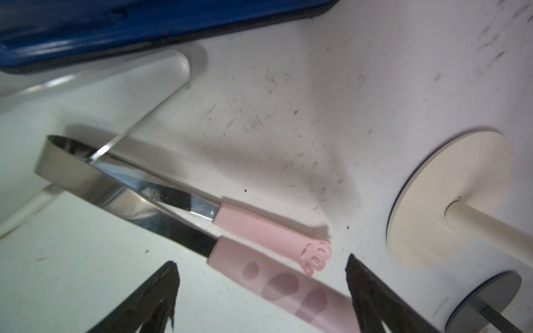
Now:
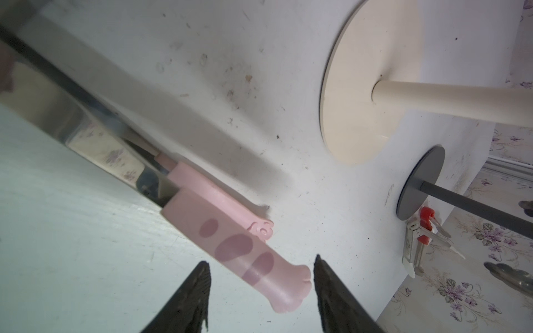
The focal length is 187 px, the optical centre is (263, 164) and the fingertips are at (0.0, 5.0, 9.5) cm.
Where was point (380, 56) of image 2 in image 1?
[462, 181]
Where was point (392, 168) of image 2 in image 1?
[452, 280]
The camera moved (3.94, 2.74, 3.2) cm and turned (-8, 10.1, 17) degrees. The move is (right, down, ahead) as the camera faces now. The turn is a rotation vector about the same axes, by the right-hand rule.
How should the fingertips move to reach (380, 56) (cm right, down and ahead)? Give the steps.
In image 1: (462, 181)
Lens distortion: small, but non-square pixels can throw off triangulation
Depth by eye ~ 16.2 cm
Right of the camera ~ 10.2 cm
Down from the camera ~ -8.8 cm
From the fingertips = (right, down, depth) - fingertips = (10.2, -8.8, 16.2) - (0.0, 5.0, 9.5) = (10.2, -13.8, 6.7) cm
Between the fingers? no
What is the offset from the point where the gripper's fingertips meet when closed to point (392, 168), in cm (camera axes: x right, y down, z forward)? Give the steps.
In image 1: (452, 280)
Lens distortion: small, but non-square pixels can throw off triangulation
Depth by eye ~ 26.1 cm
Right of the camera = (x - centre x) * depth / focal length = (392 - 263) * 26.1 / 187 = 18.0 cm
Down from the camera = (y - centre y) * depth / focal length = (168 - 164) * 26.1 / 187 = 0.6 cm
From the fingertips = (right, down, depth) - fingertips = (18.0, 0.6, 26.1) - (0.0, 5.0, 9.5) = (18.0, -4.4, 16.6) cm
Between the fingers? no
